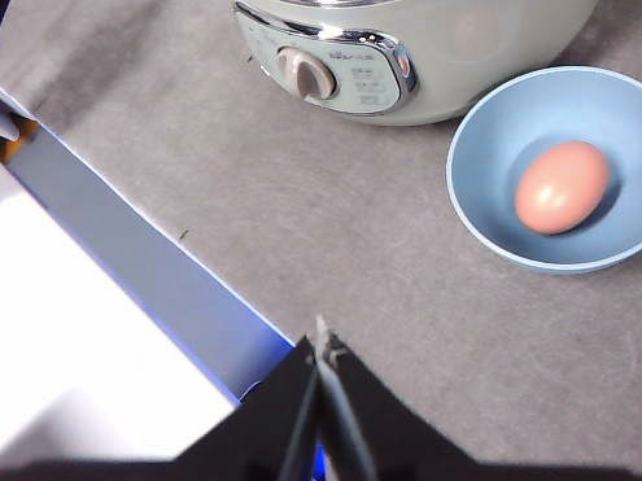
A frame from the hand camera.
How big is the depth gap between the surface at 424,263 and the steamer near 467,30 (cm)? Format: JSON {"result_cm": 6.8}
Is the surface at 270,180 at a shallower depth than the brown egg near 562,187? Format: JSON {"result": false}
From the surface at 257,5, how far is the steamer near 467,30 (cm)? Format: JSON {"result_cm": 11.4}
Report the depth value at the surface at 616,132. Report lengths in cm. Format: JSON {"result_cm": 34.0}
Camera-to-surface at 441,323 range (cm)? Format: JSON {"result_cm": 35.9}
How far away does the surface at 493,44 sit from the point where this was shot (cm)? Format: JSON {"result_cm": 32.4}
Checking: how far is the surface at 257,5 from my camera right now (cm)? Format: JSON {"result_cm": 32.1}
